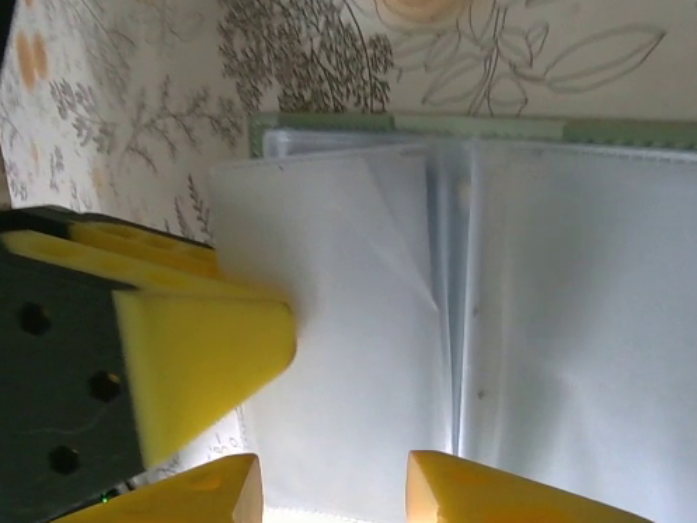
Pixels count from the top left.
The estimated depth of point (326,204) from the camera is 0.126 m.
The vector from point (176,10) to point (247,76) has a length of 0.052 m.
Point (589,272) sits 0.103 m from the camera.
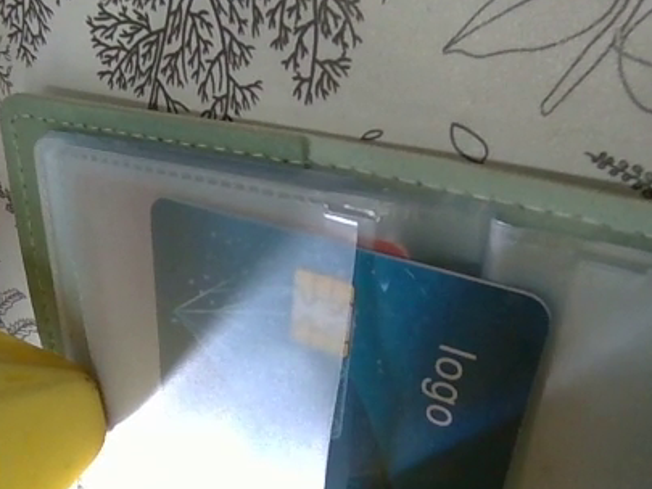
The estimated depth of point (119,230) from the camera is 0.095 m.
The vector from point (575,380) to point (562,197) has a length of 0.020 m.
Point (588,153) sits 0.069 m from the camera.
